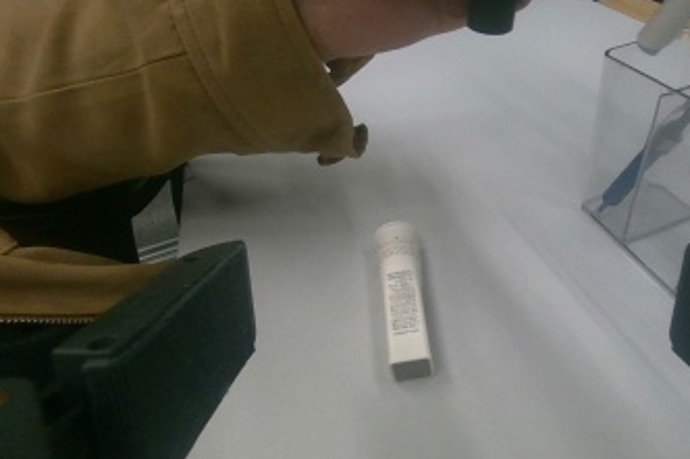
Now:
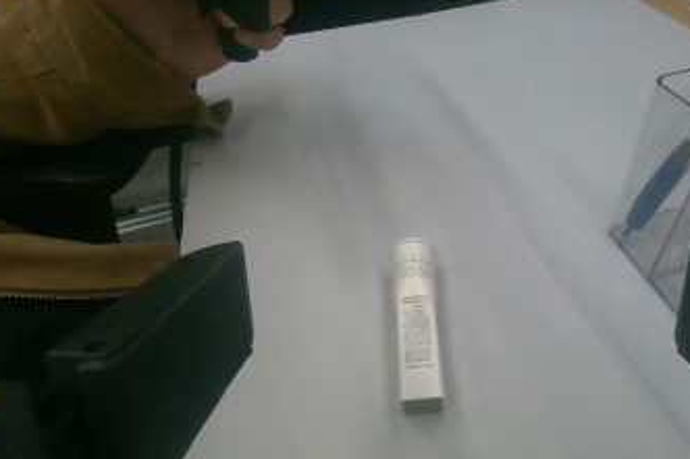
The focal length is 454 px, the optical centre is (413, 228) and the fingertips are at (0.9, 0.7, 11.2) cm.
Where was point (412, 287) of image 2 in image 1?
[396, 264]
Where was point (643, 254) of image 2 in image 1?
[616, 223]
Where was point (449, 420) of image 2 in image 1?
[437, 382]
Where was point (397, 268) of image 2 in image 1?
[382, 249]
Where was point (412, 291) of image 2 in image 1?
[397, 268]
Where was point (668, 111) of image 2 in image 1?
[620, 83]
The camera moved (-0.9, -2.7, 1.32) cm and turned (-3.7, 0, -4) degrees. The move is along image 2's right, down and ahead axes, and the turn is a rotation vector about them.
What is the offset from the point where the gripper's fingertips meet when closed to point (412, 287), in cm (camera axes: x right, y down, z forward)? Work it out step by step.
In image 1: (396, 264)
Lens distortion: small
Without the rotation = (396, 264) rotated by (3.7, 0, 4) degrees = (395, 233)
Shift in y = 233 - 287 = -54 px
Pixels from centre = 233 - 228 = 5 px
Depth = (focal length × move down - pixels from centre × move ahead) / shift = (454 × (-2.7) - 5 × 1.32) / (-54) = (-1225.8 - 6.6) / (-54) = -1232.4 / (-54) = 22.8 cm
Right of the camera = (x - centre x) × depth / focal length = (412 - 413) × 22.8 / 454 = -0.1 cm
Down from the camera = (y - centre y) × depth / focal length = (287 - 228) × 22.8 / 454 = 3.0 cm
Offset = (right, down, depth) - fingertips = (-0.1, 3.0, 22.8) - (0.9, 0.7, 11.2) = (-1.0, 2.3, 11.6) cm
Between the fingers? no
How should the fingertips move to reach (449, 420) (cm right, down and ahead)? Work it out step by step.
In image 1: (437, 382)
Lens distortion: small
Without the rotation = (437, 382) rotated by (3.7, 0, 4) degrees = (427, 351)
Shift in y = 351 - 420 = -69 px
Pixels from centre = 351 - 228 = 123 px
Depth = (focal length × move down - pixels from centre × move ahead) / shift = (454 × (-2.7) - 123 × 1.32) / (-69) = (-1225.8 - 162.36) / (-69) = -1388.16 / (-69) = 20.1 cm
Right of the camera = (x - centre x) × depth / focal length = (449 - 413) × 20.1 / 454 = 1.6 cm
Down from the camera = (y - centre y) × depth / focal length = (420 - 228) × 20.1 / 454 = 8.5 cm
Offset = (right, down, depth) - fingertips = (1.6, 8.5, 20.1) - (0.9, 0.7, 11.2) = (0.7, 7.8, 8.9) cm
Between the fingers? no
